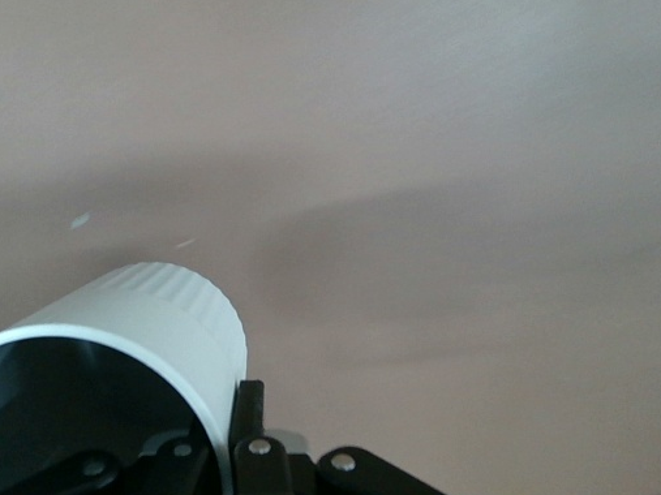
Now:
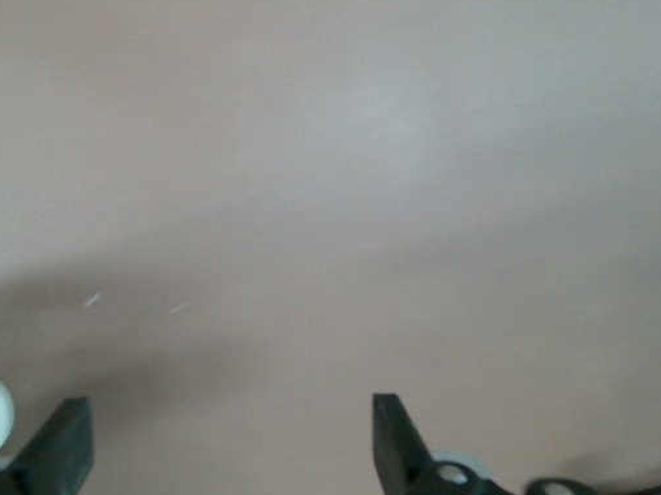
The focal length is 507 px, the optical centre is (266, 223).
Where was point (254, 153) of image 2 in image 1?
[298, 46]
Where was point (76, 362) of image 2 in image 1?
[55, 294]
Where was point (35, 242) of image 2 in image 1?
[8, 143]
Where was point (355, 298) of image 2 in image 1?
[411, 260]
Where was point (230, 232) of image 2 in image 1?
[254, 154]
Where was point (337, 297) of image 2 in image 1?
[386, 255]
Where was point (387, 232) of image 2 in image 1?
[470, 177]
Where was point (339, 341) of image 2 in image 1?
[382, 311]
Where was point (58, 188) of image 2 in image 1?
[35, 74]
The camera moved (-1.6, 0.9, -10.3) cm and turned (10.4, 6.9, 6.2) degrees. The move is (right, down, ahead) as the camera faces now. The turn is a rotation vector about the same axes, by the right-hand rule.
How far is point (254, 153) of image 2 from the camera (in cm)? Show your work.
In image 1: (298, 46)
Lens distortion: small
With the camera's turn undone = (298, 46) rotated by (-10.4, -6.9, -6.2) degrees = (223, 145)
Shift in x = 223 - 254 = -31 px
Pixels from centre = 223 - 266 = -43 px
Depth = (focal length * move right - pixels from centre * move ahead) / shift = (507 * (-1.6) - (-43) * (-10.3)) / (-31) = (-811.2 - 442.9) / (-31) = -1254.1 / (-31) = 40.5 cm
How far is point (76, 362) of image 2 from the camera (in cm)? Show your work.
In image 1: (55, 294)
Lens distortion: small
With the camera's turn undone = (55, 294) rotated by (-10.4, -6.9, -6.2) degrees = (-18, 428)
Shift in x = -18 - 76 = -94 px
Pixels from centre = -18 - 266 = -284 px
Depth = (focal length * move right - pixels from centre * move ahead) / shift = (507 * (-1.6) - (-284) * (-10.3)) / (-94) = (-811.2 - 2925.2) / (-94) = -3736.4 / (-94) = 39.7 cm
